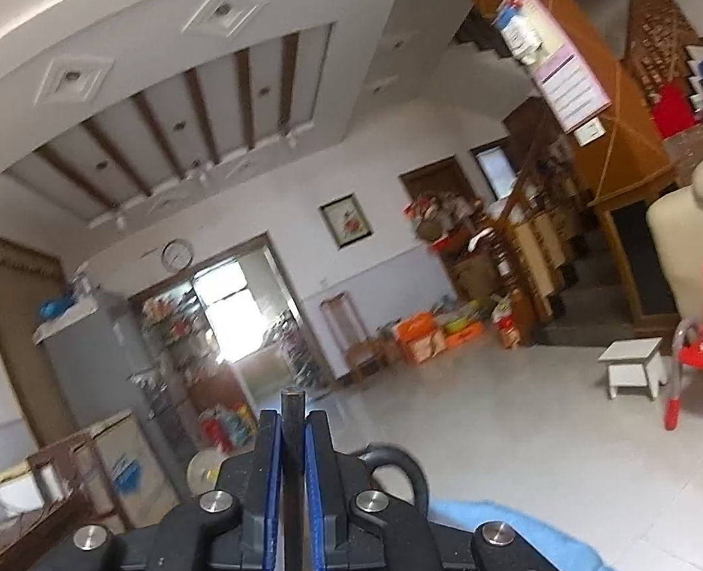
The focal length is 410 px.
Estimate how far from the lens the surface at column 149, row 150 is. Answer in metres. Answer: 3.036 metres
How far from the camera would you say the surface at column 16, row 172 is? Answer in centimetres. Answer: 207.7 centimetres
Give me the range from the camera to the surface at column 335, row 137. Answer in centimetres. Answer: 475.7 centimetres
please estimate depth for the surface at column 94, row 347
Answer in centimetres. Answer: 251.9 centimetres
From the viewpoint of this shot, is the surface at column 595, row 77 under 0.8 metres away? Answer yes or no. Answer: no
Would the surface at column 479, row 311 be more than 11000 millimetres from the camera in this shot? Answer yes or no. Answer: no
